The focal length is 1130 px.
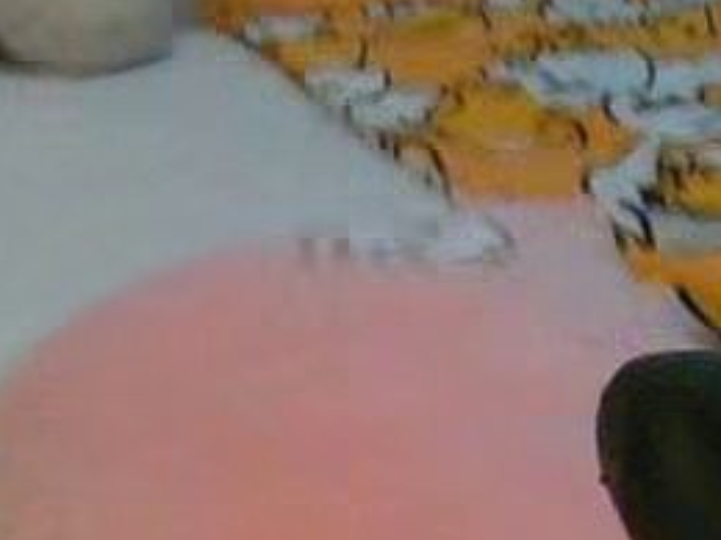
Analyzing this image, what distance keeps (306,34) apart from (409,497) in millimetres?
926

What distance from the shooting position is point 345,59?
106.8 centimetres

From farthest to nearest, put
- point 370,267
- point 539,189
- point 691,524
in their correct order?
point 539,189 > point 370,267 > point 691,524

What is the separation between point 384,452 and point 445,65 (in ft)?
2.654

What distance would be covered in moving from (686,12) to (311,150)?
21.73 inches

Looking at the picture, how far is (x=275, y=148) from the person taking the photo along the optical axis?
87.5cm

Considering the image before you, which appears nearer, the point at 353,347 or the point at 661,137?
the point at 353,347

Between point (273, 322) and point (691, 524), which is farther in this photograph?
point (273, 322)

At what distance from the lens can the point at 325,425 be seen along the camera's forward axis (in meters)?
0.279

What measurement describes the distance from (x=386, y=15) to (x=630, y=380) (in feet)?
3.747

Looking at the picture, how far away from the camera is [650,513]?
104 mm

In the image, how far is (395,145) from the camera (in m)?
0.862

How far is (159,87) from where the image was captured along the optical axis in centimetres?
101.9

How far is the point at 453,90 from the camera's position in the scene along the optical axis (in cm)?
97.2

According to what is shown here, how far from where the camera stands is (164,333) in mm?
317

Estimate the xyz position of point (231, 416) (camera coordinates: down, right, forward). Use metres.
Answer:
(0.037, -0.032, 0.279)

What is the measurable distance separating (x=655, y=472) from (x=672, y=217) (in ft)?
2.149

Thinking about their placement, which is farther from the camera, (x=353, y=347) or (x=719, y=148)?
(x=719, y=148)

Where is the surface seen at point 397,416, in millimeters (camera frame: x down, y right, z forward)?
(37, 9, 287)

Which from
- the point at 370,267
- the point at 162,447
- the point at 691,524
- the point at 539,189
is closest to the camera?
the point at 691,524

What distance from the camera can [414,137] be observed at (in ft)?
2.847

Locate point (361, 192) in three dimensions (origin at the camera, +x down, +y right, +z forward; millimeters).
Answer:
(-53, 0, 798)

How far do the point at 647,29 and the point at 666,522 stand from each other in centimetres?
112.8
